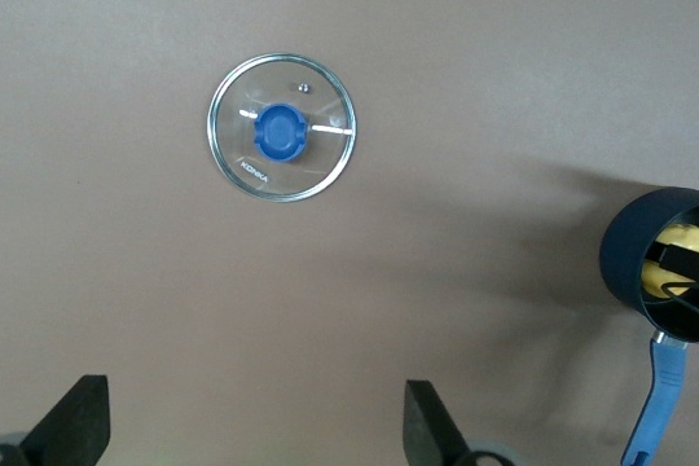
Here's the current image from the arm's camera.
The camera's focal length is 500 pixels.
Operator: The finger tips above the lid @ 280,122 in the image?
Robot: no
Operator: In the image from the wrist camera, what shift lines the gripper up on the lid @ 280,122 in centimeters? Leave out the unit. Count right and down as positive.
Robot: +0.1, -13.2
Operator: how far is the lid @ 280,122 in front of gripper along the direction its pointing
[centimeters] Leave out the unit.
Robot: 37.8
